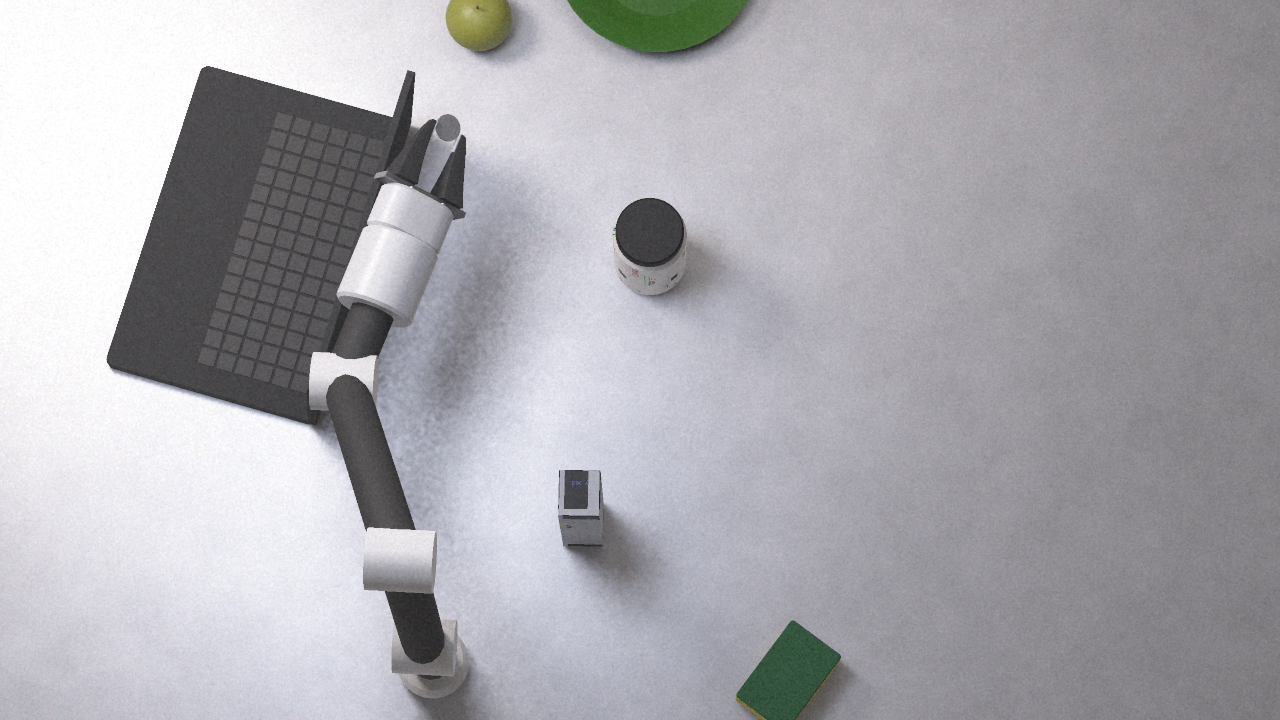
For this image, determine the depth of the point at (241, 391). ~348cm
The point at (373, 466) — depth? ~306cm
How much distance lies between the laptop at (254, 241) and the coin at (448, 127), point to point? ~34cm
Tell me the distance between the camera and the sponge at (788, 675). ~340cm
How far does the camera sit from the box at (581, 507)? ~329cm
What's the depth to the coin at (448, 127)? ~326cm
